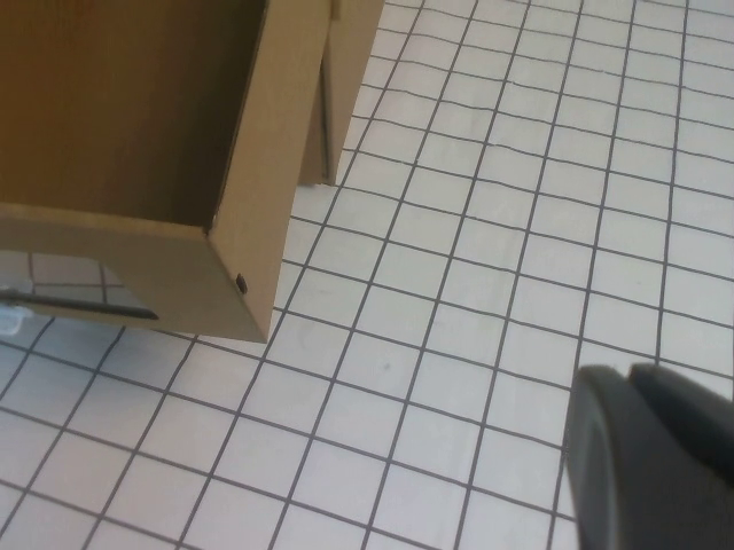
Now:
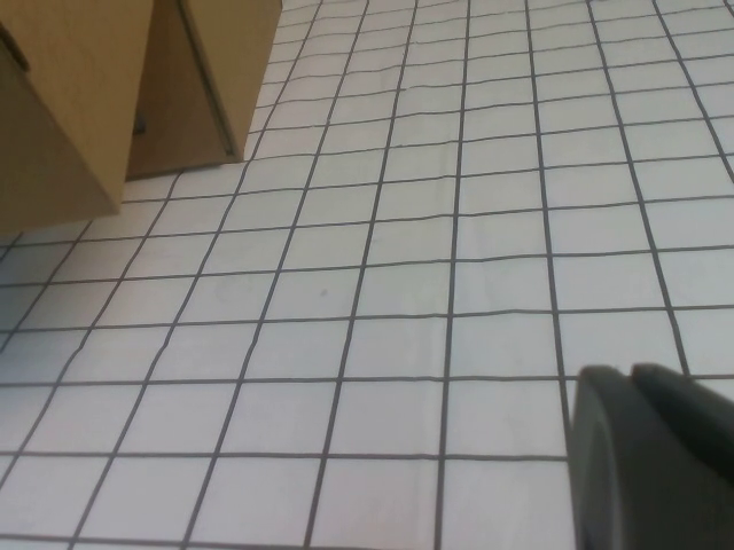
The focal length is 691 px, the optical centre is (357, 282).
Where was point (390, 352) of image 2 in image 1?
[431, 446]
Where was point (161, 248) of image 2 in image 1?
hidden
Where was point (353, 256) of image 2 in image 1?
[416, 334]
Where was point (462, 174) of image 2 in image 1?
[521, 272]
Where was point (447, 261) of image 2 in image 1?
[491, 368]
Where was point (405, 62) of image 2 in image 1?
[498, 107]
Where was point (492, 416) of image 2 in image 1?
[496, 531]
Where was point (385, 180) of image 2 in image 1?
[456, 255]
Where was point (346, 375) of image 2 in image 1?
[394, 458]
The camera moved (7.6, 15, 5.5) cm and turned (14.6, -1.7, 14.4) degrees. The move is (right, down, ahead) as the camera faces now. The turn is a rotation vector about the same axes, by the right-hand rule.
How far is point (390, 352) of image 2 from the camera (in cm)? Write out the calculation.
In image 1: (431, 446)
Lens distortion: small
Without the rotation = (431, 446) rotated by (-14.6, 1.7, -14.4) degrees = (526, 618)
Parallax in y = 618 - 352 = 266 px
Pixels from centre = 618 - 282 = 336 px
Depth = (focal length · move down - pixels from centre · move ahead) / parallax = (691 · 15 - 336 · 5.5) / 266 = (10365 - 1848) / 266 = 8517 / 266 = 32.0 cm
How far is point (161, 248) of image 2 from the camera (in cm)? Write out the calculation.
In image 1: hidden, so can't triangulate
Estimated depth ≈ 42.2 cm
